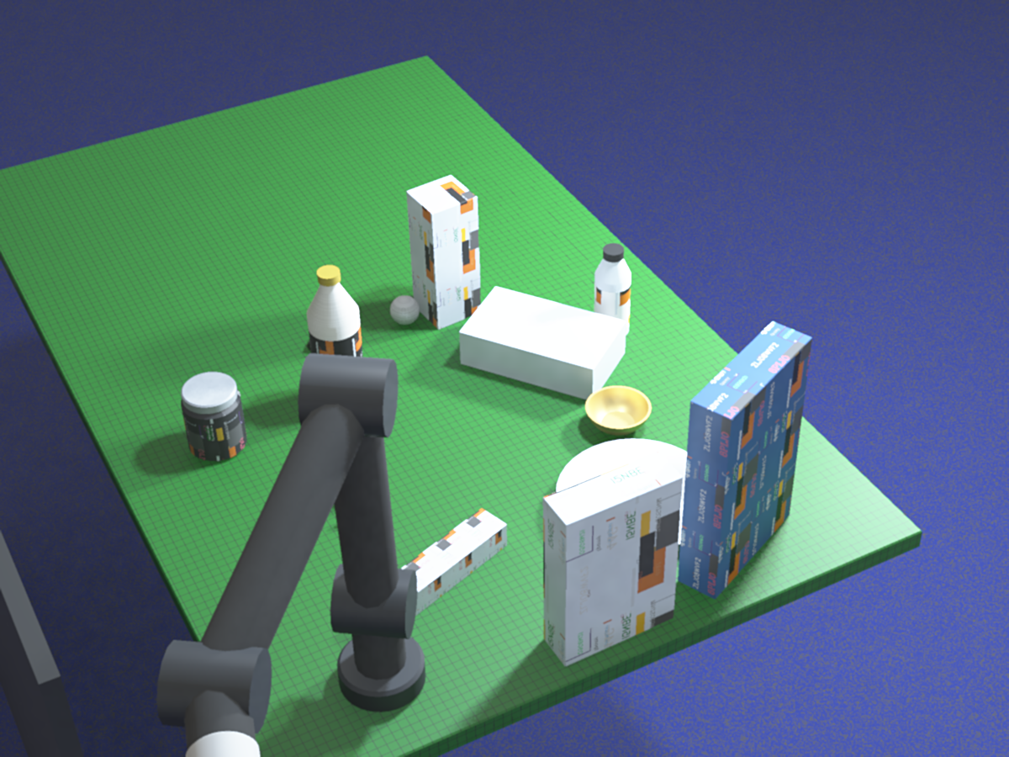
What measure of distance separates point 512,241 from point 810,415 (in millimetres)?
1125

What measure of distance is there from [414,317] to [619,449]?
40.8 centimetres

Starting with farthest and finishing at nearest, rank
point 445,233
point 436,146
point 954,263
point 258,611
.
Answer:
point 954,263 → point 436,146 → point 445,233 → point 258,611

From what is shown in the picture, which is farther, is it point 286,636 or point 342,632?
point 286,636

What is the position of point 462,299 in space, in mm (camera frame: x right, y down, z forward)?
(-62, -115, 2391)

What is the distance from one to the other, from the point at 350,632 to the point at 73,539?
1570 mm

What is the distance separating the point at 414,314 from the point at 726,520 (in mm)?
675

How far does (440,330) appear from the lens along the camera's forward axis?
2396 mm

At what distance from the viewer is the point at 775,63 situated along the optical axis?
462.7 centimetres

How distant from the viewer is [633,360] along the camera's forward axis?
7.656 ft

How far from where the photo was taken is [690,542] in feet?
6.382

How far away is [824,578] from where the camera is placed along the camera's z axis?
2.011 meters

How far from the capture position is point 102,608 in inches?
120.55

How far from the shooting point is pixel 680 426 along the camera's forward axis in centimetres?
222.0

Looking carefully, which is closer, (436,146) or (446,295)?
(446,295)

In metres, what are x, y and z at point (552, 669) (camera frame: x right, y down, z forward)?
(0.056, 0.337, 1.896)

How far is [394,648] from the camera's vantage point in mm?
1821
